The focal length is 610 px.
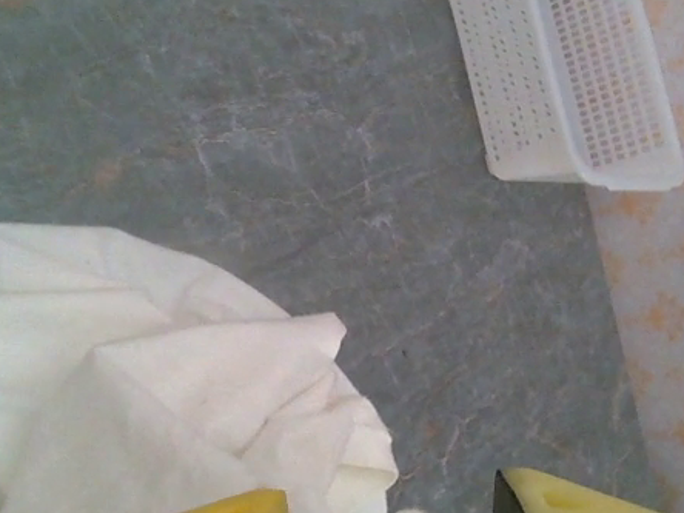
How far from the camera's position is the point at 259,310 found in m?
0.373

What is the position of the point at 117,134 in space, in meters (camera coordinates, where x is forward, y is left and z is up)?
(0.352, 0.126, 0.068)

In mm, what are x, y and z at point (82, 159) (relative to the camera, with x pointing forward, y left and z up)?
(336, 139, 52)

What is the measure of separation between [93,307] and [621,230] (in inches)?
25.45

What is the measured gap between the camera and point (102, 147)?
0.345 metres

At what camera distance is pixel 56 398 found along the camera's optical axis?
0.834 feet

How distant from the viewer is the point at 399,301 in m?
0.464

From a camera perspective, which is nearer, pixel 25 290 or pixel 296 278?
pixel 25 290

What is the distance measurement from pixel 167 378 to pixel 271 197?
17.8 cm

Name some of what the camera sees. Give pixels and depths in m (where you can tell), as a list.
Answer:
- inside-out t-shirt (128,384): 0.243 m
- rigid white mesh basket (559,45)
- grey veined bench (205,59): 0.403 m

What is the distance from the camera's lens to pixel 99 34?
14.17 inches

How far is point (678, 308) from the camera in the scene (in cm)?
68.5

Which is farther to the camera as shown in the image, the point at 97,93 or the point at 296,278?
the point at 296,278

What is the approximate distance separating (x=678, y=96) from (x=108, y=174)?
2.077ft

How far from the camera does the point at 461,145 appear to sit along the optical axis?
1.846ft

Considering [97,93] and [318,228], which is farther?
[318,228]

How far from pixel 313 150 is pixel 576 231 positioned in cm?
36.8

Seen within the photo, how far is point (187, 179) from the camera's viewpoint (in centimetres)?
37.3
